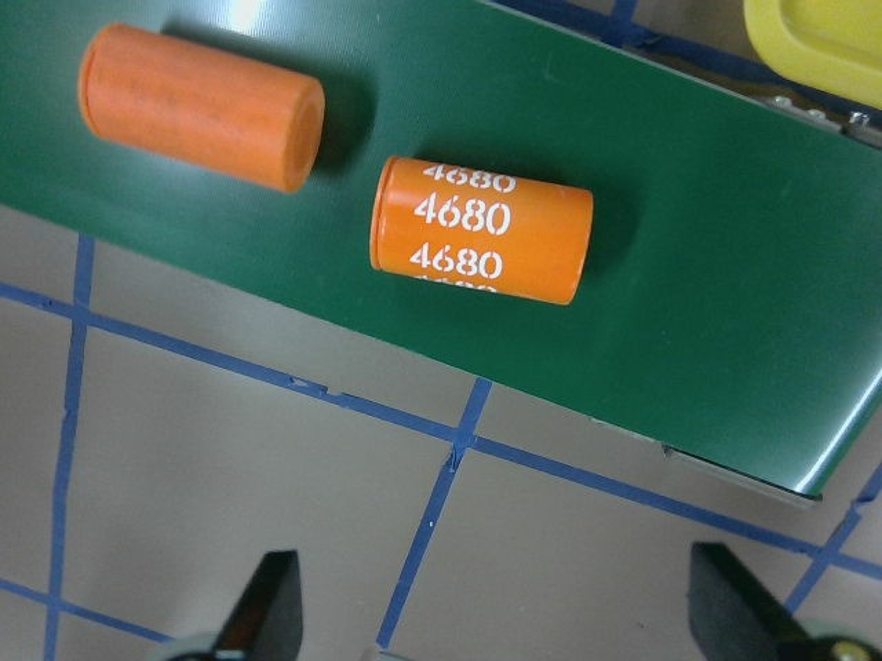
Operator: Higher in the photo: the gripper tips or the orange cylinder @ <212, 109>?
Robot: the orange cylinder @ <212, 109>
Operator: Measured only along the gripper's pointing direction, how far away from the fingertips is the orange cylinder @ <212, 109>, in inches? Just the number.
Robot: 4
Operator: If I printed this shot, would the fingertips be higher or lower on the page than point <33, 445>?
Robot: lower
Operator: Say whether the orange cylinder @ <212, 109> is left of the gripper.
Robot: yep
